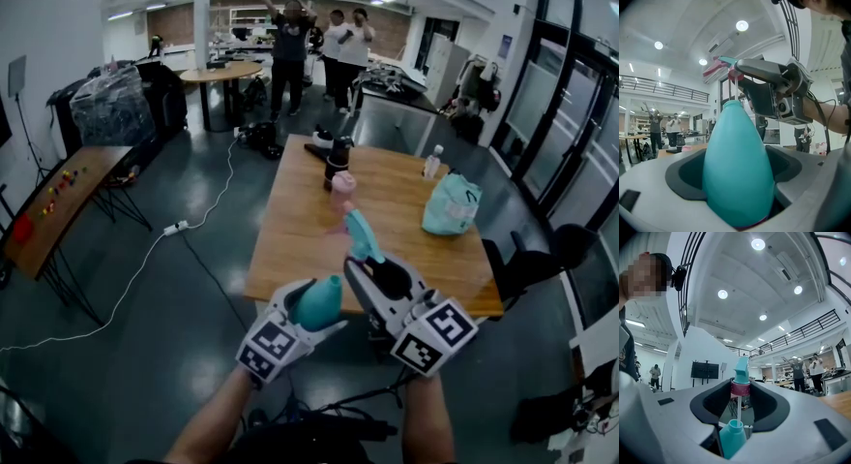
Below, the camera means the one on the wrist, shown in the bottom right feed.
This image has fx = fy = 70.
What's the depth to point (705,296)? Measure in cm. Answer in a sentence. Looking through the camera, point (705,296) is about 356.9 centimeters away.
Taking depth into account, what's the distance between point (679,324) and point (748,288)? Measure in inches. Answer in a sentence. The real-world distance between point (679,324) and point (748,288) is approximately 153.0 inches.
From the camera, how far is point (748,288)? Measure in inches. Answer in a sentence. The camera sees point (748,288) at a depth of 122.0 inches.
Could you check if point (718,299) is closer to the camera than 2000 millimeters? No
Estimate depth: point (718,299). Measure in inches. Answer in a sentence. From the viewpoint of this photo, point (718,299) is 148.8 inches away.
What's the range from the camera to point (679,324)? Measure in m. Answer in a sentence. The distance between the lens and point (679,324) is 2.118 meters.
